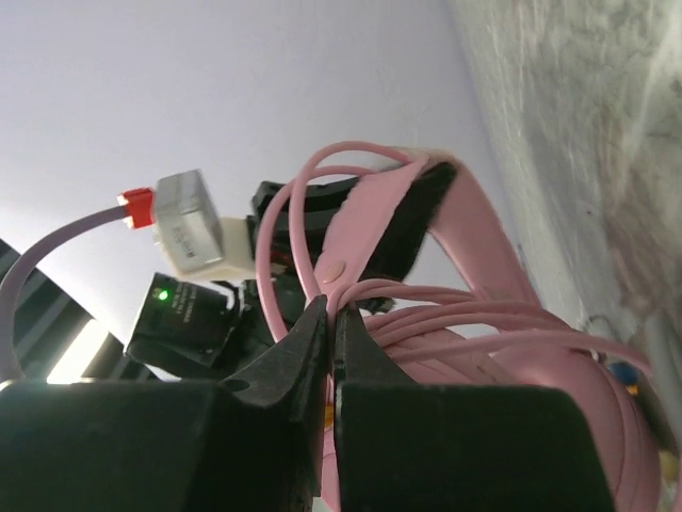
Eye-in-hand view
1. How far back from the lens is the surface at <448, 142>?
Roughly 585 millimetres.
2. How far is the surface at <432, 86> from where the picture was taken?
The camera is 541 millimetres from the surface at <432, 86>.
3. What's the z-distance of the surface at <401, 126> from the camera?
It's 579 millimetres away.
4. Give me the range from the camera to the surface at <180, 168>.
Looks like 651 millimetres.
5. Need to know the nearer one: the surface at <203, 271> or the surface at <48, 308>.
The surface at <203, 271> is closer.
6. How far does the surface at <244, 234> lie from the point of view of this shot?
That's 255 millimetres.
